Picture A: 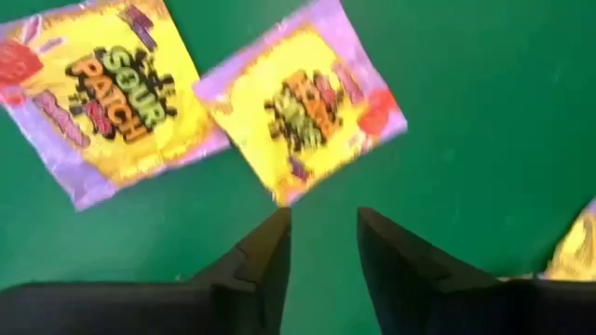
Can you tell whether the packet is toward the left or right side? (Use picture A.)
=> Left.
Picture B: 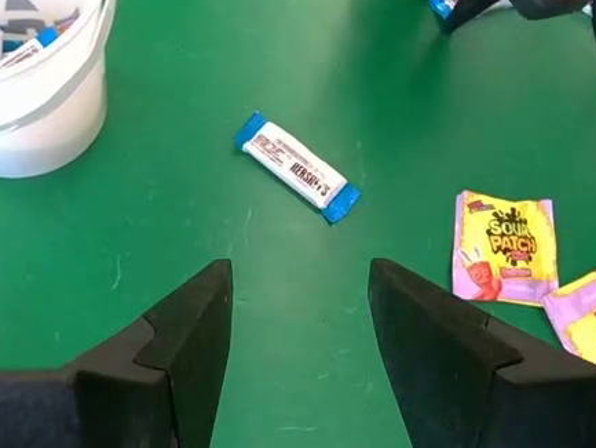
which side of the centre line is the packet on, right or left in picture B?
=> Right.
